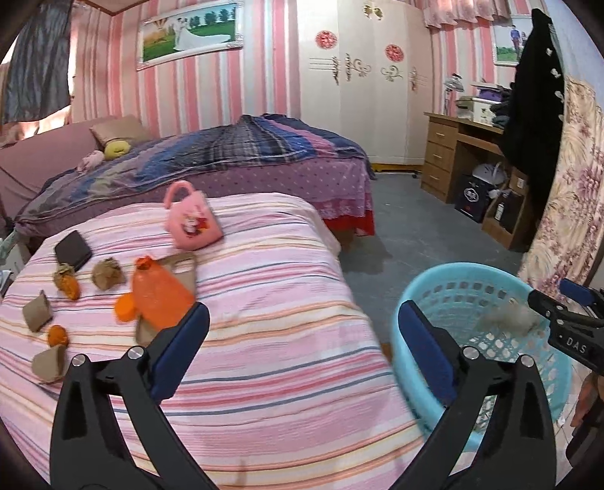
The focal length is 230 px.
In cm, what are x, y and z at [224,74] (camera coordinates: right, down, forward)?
(-89.0, -195.6, 206.6)

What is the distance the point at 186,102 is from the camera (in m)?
2.14

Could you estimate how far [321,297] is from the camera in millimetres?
240

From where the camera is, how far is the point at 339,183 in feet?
2.99

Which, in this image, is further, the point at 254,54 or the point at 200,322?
the point at 254,54

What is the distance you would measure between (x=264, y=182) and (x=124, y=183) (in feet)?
2.03

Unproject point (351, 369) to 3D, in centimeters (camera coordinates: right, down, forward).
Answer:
(4.0, 10.2, 16.9)

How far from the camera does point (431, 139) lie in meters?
1.71

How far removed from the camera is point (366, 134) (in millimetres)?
2191

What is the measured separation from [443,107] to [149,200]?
264.5 cm

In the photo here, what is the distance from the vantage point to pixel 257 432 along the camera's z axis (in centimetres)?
12.6

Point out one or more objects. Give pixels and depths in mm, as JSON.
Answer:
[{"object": "basket", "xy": [424, 298], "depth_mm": 260}, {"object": "pink striped bed cover", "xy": [265, 339], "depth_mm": 199}]

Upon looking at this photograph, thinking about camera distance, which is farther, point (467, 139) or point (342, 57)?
point (342, 57)

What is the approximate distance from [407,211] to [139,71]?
3.31 meters

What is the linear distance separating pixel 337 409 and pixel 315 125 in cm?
230.5

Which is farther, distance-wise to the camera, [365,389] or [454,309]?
[454,309]

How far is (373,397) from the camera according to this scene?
0.15 m

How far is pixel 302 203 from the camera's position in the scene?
18.69 inches
